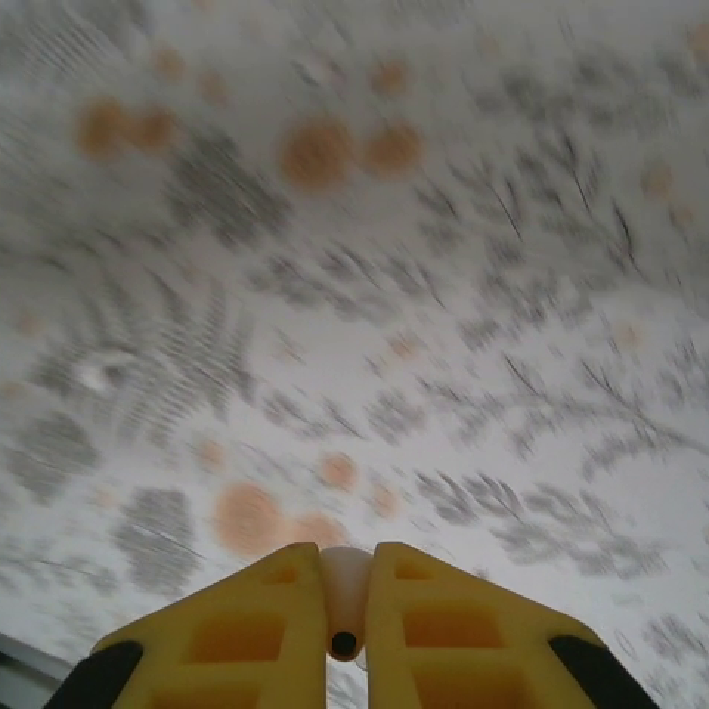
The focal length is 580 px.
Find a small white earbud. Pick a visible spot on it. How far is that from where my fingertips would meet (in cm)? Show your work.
Where the fingertips would meet: at (343, 573), depth ≈ 9.3 cm
Small white earbud: at (343, 590), depth ≈ 8.0 cm
Ahead = object depth − fingertip depth = 8.0 − 9.3 = -1.3 cm
Right of the fingertips ≈ 0.0 cm
Down from the fingertips ≈ -0.3 cm
Straight-line distance = √(ahead² + right² + down²) = √((-1.3)² + 0.0² + (-0.3)²) = 1.3 cm
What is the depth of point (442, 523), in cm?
26.9
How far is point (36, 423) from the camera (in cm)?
35.7
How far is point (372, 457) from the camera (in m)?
0.282
